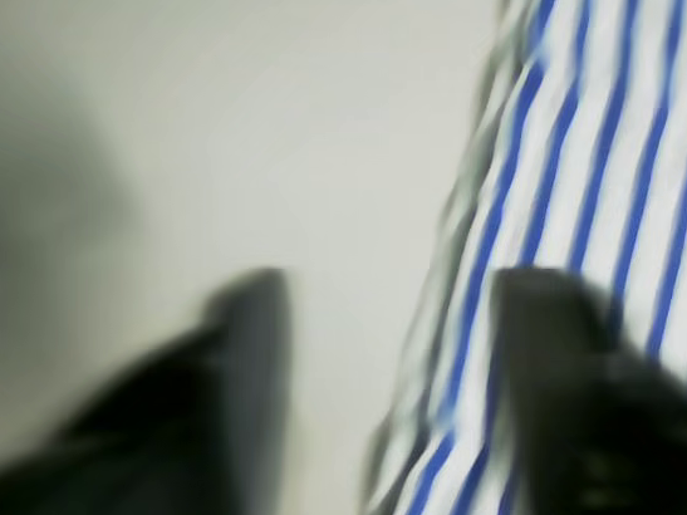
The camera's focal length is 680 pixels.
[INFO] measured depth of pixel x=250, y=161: 23.4 cm
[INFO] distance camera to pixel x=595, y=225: 23.4 cm
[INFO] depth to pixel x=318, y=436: 22.0 cm
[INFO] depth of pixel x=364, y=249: 23.0 cm
